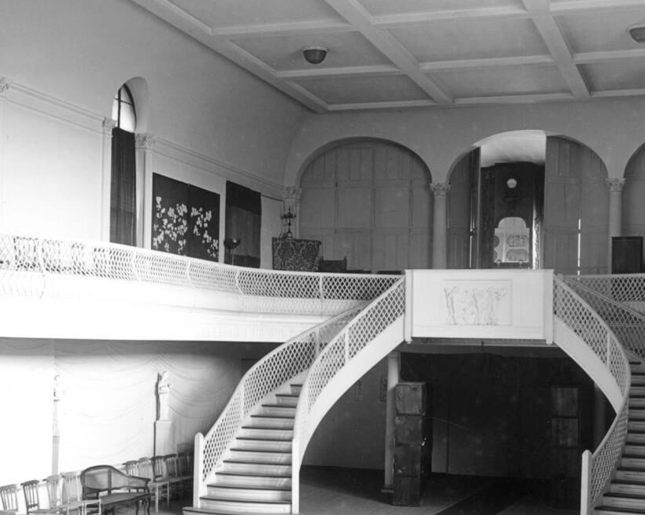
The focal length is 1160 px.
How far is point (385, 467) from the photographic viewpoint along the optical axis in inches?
984

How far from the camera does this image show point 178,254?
2414 cm

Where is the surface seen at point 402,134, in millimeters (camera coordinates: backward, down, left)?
(-30425, -3094, -2044)

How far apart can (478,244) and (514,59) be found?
19.9 feet

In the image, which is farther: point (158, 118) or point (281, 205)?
point (281, 205)

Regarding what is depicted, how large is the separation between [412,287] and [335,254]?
9.58m

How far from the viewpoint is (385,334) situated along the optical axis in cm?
2197

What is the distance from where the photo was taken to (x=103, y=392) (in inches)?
872

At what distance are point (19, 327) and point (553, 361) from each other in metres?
14.9

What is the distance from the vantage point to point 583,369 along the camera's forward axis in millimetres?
21291

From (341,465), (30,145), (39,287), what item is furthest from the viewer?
(341,465)

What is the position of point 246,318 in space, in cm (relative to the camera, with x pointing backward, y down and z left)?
(-2300, 122, 150)

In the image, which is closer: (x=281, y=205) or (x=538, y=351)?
(x=538, y=351)

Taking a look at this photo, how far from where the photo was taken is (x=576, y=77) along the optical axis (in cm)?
2690

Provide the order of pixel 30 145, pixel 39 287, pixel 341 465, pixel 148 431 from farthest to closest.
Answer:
1. pixel 341 465
2. pixel 148 431
3. pixel 30 145
4. pixel 39 287

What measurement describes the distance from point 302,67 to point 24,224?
30.6ft

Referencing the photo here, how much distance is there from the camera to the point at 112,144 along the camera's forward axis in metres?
22.7

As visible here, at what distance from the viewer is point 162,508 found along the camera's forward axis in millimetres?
22594

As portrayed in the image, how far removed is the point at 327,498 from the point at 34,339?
7.43 m

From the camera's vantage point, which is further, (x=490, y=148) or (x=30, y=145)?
(x=490, y=148)

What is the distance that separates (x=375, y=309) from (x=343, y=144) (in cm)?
1010

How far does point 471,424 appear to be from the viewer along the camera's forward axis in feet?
94.0

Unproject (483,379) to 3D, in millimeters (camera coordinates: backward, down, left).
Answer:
(-28472, 3012, -3968)
